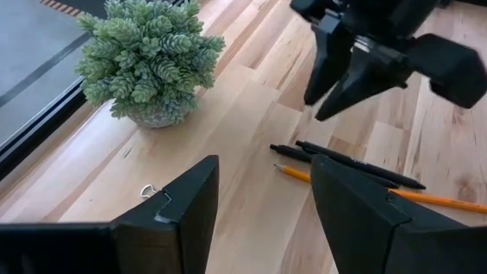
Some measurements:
Question: In standard image coordinates, is the x value of the green plant greater than half the image width?
Answer: No.

Question: As a diptych made by cutting this image in two, which panel shows the green plant, left or right?
Answer: Left.

